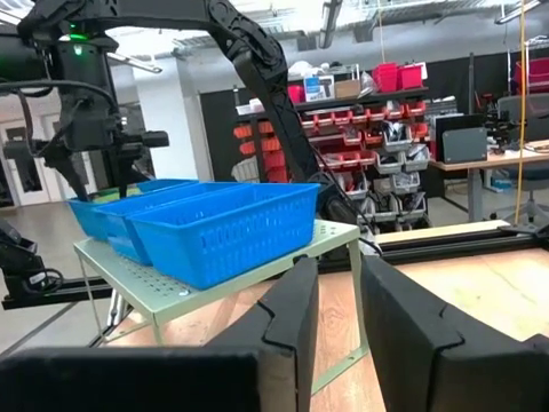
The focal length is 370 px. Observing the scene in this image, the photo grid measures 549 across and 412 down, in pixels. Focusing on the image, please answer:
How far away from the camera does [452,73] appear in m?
4.314

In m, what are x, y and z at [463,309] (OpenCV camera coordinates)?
(0.252, 0.138, 0.470)

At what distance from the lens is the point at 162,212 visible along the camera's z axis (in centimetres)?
35.3

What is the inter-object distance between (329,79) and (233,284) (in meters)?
2.050

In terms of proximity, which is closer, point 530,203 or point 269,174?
point 269,174

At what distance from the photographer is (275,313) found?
69 millimetres

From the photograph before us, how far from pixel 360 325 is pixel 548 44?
4.813m

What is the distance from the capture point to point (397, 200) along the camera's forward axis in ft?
7.176

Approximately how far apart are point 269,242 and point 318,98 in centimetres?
199.4

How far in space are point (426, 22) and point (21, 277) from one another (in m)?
5.027

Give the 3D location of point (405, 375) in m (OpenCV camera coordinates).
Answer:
(0.025, 0.033, 0.069)

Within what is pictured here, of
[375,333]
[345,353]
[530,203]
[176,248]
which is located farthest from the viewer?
[530,203]

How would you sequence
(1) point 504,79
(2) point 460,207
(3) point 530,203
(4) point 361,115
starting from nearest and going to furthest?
(4) point 361,115
(3) point 530,203
(2) point 460,207
(1) point 504,79

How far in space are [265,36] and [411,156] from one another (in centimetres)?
175.2

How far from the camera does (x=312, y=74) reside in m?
2.189

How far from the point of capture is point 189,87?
4.796 m

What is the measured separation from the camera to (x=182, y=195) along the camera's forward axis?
48.7 cm

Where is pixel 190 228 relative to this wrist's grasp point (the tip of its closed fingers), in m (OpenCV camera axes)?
(-0.077, -0.003, 0.158)

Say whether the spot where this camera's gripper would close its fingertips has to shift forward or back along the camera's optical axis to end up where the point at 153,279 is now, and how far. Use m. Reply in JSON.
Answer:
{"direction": "forward", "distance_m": 0.229}

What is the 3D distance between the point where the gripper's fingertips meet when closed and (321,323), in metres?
0.419

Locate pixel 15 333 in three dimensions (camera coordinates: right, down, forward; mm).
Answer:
(-1677, 829, 2499)

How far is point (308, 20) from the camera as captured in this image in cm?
428.9

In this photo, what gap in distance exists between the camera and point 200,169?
4.893 meters

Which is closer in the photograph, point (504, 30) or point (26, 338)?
point (26, 338)

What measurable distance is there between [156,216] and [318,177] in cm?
33.5

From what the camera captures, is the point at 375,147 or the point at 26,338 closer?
the point at 375,147

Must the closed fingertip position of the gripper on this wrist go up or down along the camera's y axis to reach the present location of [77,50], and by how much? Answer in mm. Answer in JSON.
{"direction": "up", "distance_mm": 201}
